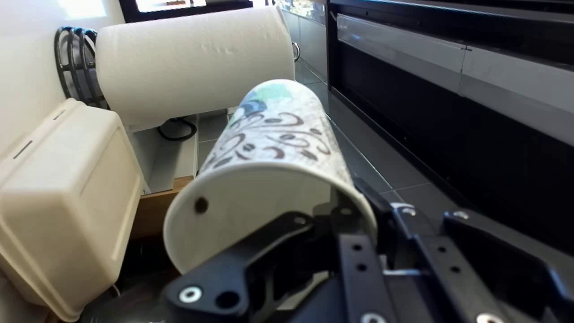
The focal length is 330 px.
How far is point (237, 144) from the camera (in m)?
0.136
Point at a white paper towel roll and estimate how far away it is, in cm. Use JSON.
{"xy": [180, 65], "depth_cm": 47.0}
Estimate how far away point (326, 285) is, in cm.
9.1
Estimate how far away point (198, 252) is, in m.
0.157
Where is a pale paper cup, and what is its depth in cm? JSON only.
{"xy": [258, 154], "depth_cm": 12.3}
